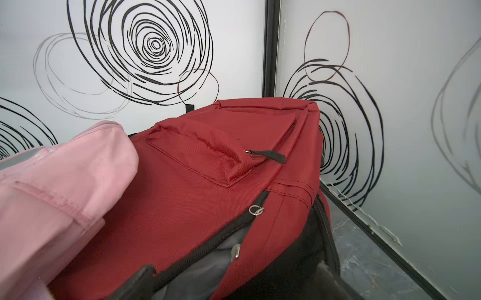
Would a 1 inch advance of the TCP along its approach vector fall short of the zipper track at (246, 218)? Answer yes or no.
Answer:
yes
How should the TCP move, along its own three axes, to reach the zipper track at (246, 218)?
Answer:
right 0.3 inches, down 1.6 inches and forward 2.3 inches
